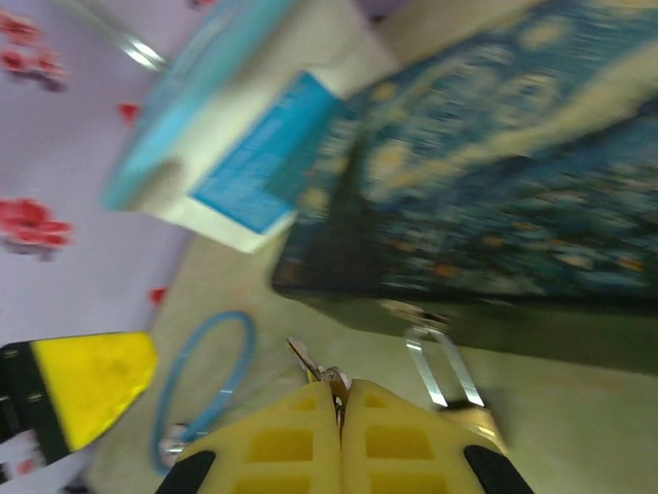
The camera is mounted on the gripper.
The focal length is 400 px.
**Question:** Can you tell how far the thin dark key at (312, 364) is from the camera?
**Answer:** That's 33.3 centimetres.

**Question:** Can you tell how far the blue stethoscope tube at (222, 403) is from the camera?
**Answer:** That's 39.6 centimetres.

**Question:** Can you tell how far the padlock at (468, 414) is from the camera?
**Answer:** That's 20.2 centimetres.

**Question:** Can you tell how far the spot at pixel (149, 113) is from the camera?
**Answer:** That's 44.3 centimetres.

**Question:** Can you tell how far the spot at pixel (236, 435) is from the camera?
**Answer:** That's 6.9 centimetres.

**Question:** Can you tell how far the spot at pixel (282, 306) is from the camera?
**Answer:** That's 41.4 centimetres.

